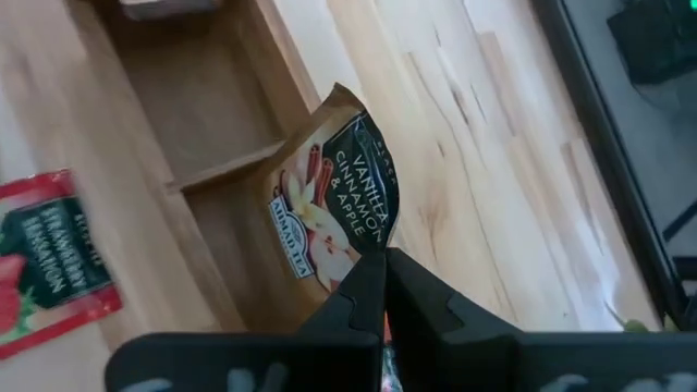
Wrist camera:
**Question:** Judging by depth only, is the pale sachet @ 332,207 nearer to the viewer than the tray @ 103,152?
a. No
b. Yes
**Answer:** b

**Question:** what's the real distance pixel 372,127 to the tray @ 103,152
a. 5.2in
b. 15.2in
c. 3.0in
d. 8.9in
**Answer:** a

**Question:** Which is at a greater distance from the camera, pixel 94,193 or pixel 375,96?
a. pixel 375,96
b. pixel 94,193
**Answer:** a

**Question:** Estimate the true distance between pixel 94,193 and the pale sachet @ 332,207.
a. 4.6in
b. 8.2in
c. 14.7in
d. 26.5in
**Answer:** a

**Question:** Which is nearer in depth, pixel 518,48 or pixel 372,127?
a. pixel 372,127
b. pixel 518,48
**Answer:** a

